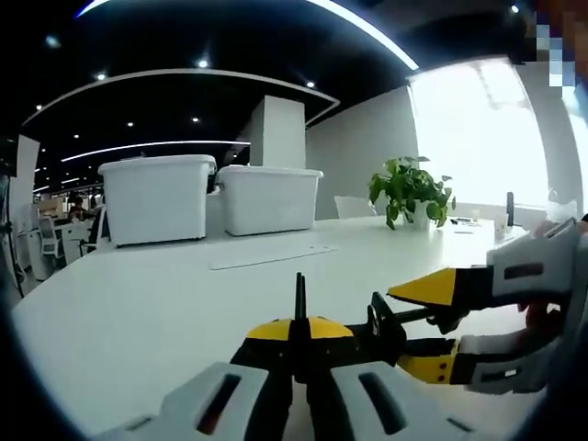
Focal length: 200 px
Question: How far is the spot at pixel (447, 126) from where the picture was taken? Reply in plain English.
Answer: The depth is 160 cm.

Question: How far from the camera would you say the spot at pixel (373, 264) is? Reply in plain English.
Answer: Close to 33 cm.

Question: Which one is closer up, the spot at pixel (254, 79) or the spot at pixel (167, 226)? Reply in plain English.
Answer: That would be the spot at pixel (167, 226).

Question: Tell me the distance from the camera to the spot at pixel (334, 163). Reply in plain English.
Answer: I'd estimate 346 cm.

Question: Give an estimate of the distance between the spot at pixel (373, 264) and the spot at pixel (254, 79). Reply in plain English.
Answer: Around 308 cm.

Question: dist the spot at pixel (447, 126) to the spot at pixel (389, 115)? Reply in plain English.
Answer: Looks like 96 cm.

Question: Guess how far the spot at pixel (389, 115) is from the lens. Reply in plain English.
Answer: The spot at pixel (389, 115) sits about 233 cm away.

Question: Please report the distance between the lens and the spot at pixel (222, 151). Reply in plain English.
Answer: Looks like 481 cm.

